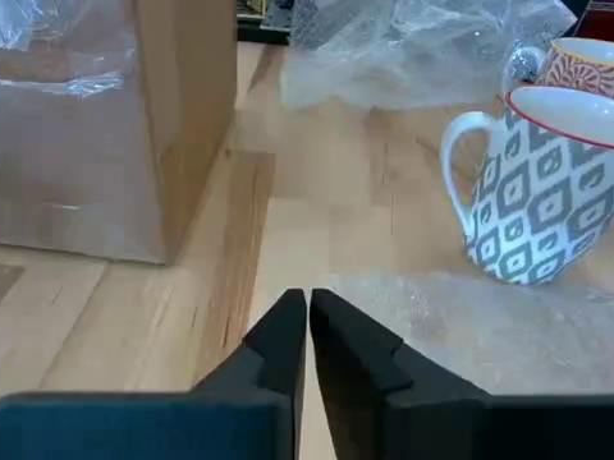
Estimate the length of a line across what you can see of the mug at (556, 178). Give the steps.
Real size ≈ 9.0 cm
Edges: (487, 115), (608, 227)
Apparent size = √((608 − 487)² + (227 − 115)²) = 165 px
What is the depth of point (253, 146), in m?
0.376
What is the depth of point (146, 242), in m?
0.246
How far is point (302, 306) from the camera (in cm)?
9.2
